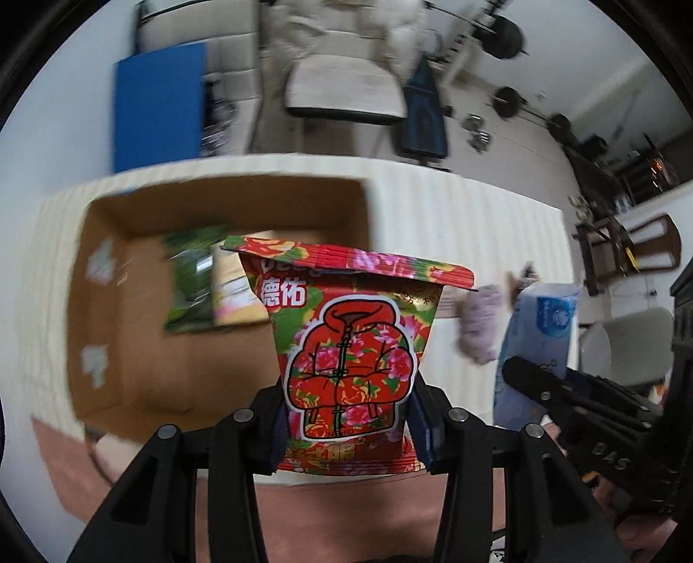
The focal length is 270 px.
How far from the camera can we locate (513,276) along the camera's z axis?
0.39 m

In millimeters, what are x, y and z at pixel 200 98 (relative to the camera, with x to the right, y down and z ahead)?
(-396, -528, 490)

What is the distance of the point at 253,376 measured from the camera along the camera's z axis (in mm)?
285

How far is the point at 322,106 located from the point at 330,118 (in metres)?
0.05

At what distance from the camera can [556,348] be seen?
0.13 meters

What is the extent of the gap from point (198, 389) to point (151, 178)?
31.9cm

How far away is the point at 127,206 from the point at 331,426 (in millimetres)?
303

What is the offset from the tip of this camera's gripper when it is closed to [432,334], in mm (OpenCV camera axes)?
(114, 19, 213)

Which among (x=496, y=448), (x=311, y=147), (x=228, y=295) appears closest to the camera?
(x=496, y=448)

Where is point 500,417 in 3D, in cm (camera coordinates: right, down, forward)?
(12.4, 10.0, 17.4)

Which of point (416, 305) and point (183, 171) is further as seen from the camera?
point (183, 171)

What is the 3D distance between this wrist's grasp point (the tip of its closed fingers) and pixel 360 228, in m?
0.18

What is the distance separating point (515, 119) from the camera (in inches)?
60.63

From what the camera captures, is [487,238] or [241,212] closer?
[241,212]

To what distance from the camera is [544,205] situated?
0.44 m

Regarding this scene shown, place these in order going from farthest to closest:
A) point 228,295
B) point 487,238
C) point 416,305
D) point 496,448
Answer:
1. point 487,238
2. point 228,295
3. point 416,305
4. point 496,448

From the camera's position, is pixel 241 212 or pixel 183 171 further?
pixel 183 171

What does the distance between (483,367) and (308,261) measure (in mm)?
368

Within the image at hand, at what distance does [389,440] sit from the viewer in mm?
95

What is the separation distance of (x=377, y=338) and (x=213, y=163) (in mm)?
371

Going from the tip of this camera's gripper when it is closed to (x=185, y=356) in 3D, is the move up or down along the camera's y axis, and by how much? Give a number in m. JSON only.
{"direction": "down", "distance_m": 0.040}

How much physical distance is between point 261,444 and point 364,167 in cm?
37.3

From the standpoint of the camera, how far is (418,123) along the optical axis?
3.688ft

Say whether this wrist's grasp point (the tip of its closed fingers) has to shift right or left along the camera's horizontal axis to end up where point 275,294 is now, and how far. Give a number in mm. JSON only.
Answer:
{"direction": "left", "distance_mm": 24}

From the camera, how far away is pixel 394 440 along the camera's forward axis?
0.10 m

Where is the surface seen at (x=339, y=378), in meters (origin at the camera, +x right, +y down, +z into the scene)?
(-0.003, 0.029, 0.090)

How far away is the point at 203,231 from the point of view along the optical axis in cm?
26.3
